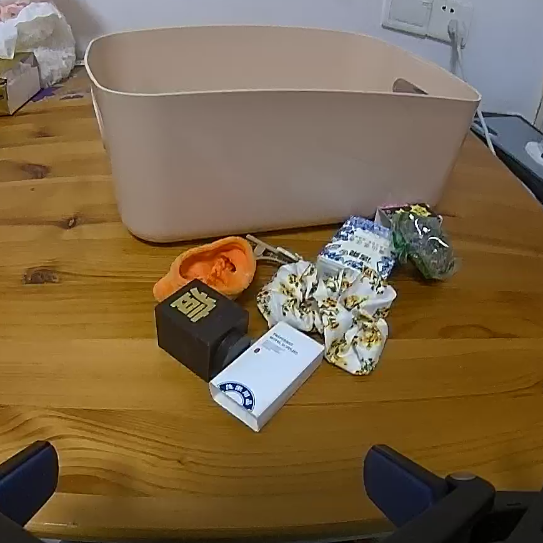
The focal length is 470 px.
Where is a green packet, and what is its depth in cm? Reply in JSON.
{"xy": [425, 239], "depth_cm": 29.3}
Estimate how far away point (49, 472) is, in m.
0.134
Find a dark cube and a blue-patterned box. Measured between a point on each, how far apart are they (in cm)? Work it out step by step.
Dark cube: pixel (201, 328), depth ≈ 23.3 cm
Blue-patterned box: pixel (357, 245), depth ≈ 29.8 cm
Gap across the image ≈ 11.7 cm
Depth gap = 29.8 - 23.3 = 6.5 cm
Distance = sqrt(gap across the image^2 + depth gap^2) = sqrt(11.7^2 + 6.5^2) = 13.4 cm
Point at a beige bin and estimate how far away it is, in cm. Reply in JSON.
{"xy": [275, 140], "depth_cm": 26.5}
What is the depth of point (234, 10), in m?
0.613
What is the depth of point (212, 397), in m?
0.243
